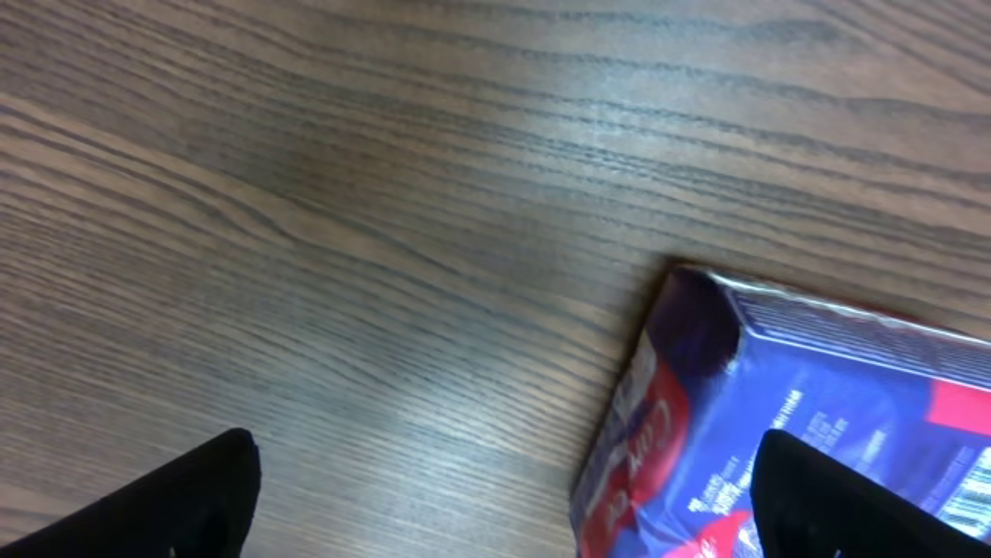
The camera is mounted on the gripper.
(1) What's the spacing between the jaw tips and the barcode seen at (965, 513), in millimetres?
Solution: roughly 163 millimeters
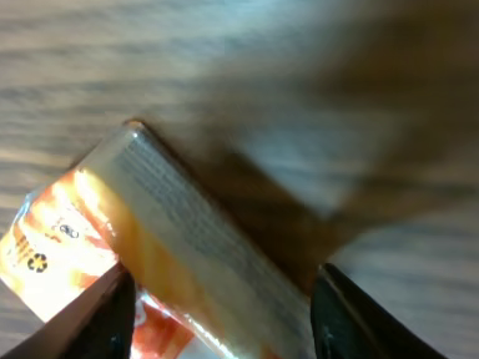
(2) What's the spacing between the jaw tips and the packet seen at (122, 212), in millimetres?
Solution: roughly 29 millimeters
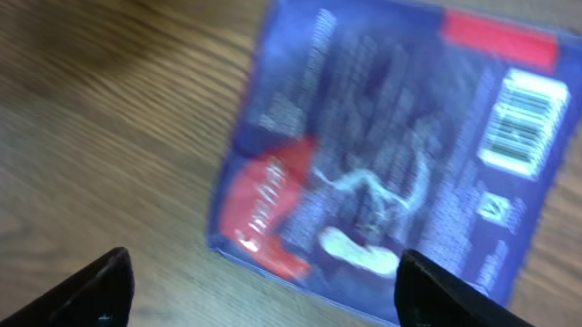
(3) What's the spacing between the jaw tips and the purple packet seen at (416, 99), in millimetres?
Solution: roughly 82 millimeters
